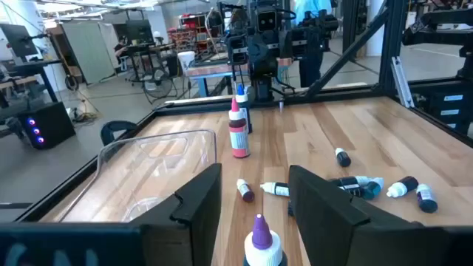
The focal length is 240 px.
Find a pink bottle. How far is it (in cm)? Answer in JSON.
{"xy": [237, 125], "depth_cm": 48.2}
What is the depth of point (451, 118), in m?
0.723
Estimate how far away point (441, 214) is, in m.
0.298
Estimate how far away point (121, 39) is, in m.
4.473
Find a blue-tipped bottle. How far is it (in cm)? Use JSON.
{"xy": [242, 96], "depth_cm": 55.6}
